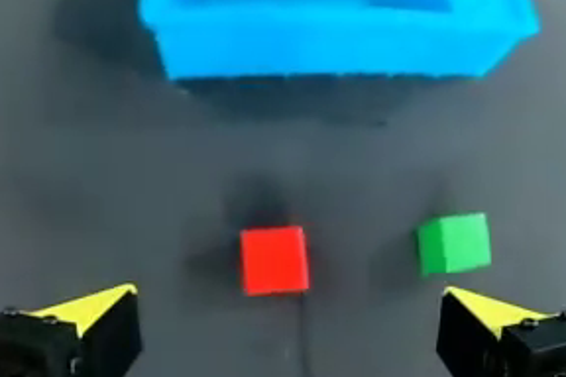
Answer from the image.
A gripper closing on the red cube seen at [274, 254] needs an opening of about 30mm.
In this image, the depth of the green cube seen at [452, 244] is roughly 207mm.
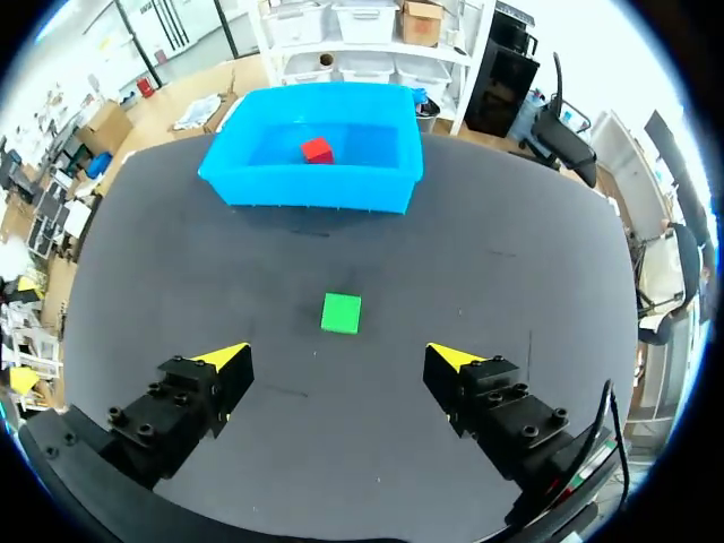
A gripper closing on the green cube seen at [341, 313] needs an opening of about 29mm.
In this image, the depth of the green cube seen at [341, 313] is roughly 189mm.
